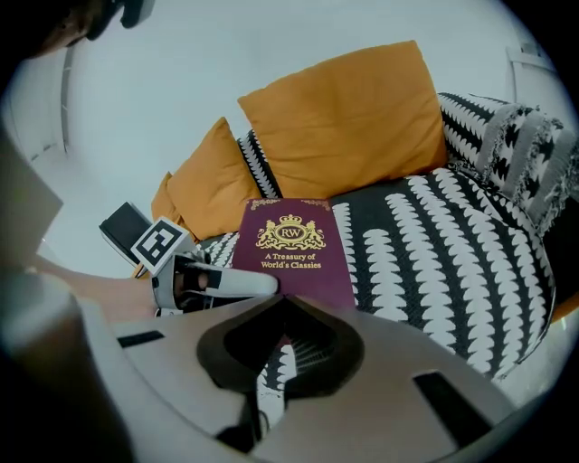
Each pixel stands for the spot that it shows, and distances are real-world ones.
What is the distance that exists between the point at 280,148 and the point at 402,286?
383 mm

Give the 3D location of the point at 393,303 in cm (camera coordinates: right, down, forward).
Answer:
(14.3, 9.9, 14.2)

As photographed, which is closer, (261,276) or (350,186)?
(261,276)

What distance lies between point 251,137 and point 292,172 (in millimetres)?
241

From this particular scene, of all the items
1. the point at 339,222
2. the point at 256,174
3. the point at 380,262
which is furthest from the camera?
the point at 256,174

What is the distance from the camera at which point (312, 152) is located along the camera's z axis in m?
0.304

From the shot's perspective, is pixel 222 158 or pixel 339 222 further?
pixel 222 158

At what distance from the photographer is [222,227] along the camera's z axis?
20.25 inches

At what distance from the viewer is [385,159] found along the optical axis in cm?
25.8

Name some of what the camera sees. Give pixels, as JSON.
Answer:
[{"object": "book", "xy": [292, 249]}]

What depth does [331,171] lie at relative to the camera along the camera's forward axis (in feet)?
1.044

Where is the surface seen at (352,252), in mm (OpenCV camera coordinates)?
(114, 41, 224)

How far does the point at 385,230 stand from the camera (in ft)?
0.711

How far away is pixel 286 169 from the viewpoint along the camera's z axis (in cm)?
36.0

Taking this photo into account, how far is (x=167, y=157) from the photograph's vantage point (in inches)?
23.10

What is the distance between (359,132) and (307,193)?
0.682ft

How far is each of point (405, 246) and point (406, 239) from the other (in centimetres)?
1.5

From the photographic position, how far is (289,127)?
0.930 feet
